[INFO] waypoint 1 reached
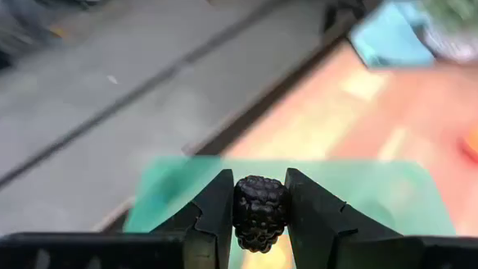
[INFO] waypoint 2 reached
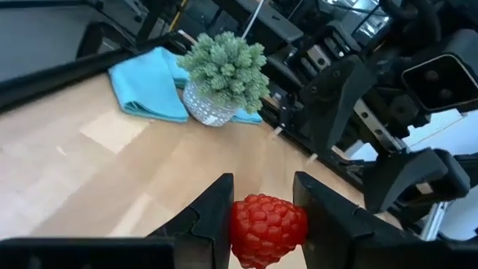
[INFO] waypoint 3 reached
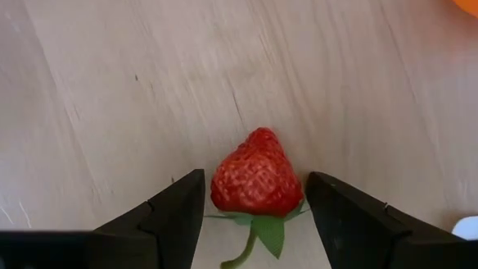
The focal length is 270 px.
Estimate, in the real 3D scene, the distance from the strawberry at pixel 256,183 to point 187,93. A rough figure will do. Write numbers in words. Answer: Two inches.
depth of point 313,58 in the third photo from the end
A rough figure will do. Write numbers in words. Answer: Seventeen inches.
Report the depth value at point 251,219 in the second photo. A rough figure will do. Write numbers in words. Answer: Three inches.
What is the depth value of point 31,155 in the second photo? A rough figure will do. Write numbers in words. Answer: Nine inches.
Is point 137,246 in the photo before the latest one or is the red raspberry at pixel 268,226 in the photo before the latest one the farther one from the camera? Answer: The red raspberry at pixel 268,226 in the photo before the latest one.
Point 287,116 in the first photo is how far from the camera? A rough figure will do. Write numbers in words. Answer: Fourteen inches.
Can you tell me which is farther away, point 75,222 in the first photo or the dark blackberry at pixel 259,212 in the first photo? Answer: Point 75,222 in the first photo.
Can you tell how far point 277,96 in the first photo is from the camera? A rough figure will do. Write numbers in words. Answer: Fifteen inches.
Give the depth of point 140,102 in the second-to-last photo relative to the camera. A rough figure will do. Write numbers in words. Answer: Fourteen inches.
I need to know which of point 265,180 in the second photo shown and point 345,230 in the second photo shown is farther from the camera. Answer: Point 265,180 in the second photo shown.
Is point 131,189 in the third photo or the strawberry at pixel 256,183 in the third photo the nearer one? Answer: The strawberry at pixel 256,183 in the third photo.
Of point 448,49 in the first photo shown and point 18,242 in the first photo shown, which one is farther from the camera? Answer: Point 448,49 in the first photo shown.
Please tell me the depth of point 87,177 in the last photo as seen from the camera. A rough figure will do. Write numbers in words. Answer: Five inches.
